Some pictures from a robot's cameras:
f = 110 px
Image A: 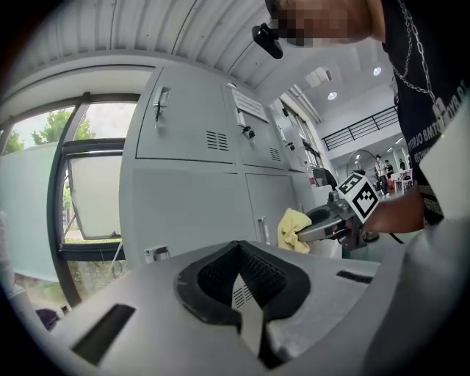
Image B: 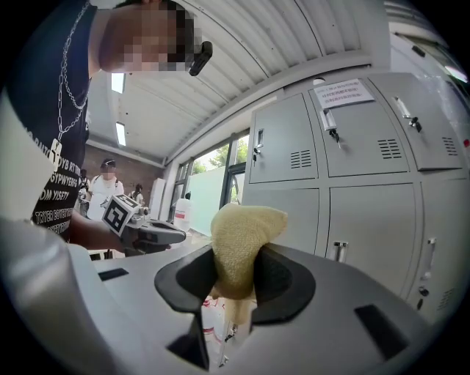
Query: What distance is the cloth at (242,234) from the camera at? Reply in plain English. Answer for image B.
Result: Roughly 82 mm.
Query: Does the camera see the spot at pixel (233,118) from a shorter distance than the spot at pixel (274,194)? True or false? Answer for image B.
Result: false
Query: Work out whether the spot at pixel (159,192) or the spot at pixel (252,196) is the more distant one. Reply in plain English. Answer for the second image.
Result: The spot at pixel (159,192) is the farther one.
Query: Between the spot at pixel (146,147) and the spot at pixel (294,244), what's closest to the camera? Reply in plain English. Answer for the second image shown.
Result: I'd say the spot at pixel (294,244).
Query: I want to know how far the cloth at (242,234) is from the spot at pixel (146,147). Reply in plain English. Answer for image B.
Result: My estimate is 4517 mm.
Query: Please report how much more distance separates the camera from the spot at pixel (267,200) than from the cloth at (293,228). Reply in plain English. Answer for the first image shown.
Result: 166 mm.
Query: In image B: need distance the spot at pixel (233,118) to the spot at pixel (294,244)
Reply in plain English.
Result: Somewhere around 1777 mm.
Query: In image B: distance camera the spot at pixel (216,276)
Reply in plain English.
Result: Approximately 84 mm.
